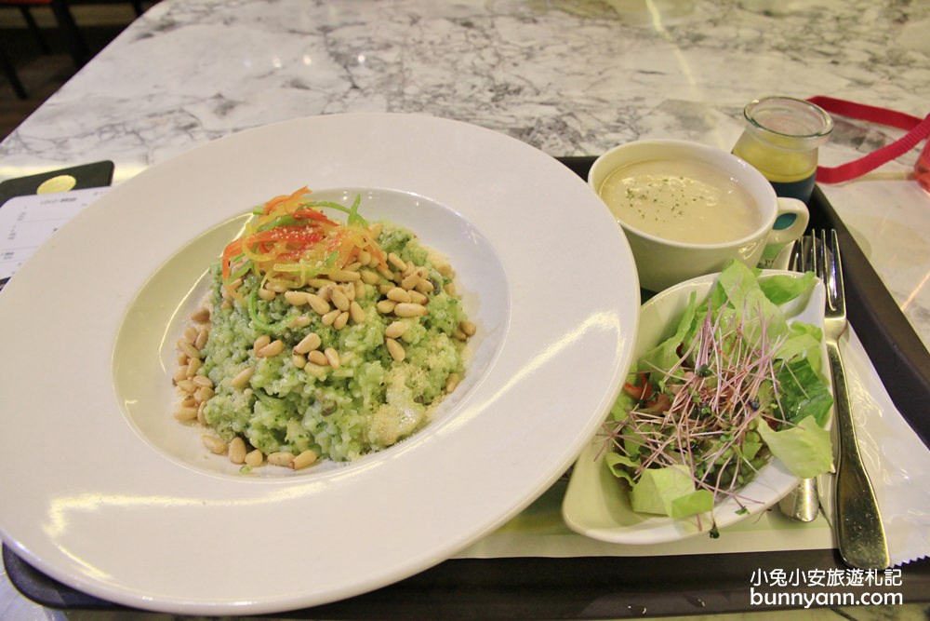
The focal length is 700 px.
<question>50 millimeters of clearance, enough for the glass tumbler?
[A] No [B] Yes</question>
<answer>[A] No</answer>
<question>Guess the length of the green risotto.
[A] 155 millimeters [B] 312 millimeters [C] 77 millimeters [D] 628 millimeters</question>
<answer>[A] 155 millimeters</answer>
<question>What does the shredded carrot garnish located at <297, 242> measure lengthwise?
[A] 37 millimeters [B] 81 millimeters</question>
<answer>[B] 81 millimeters</answer>
<question>distance camera the shredded carrot garnish located at <297, 242>
[A] 376 millimeters [B] 193 millimeters [C] 732 millimeters [D] 1428 millimeters</question>
<answer>[A] 376 millimeters</answer>
<question>Camera-to-glass tumbler range?
[A] 448 millimeters [B] 249 millimeters</question>
<answer>[A] 448 millimeters</answer>
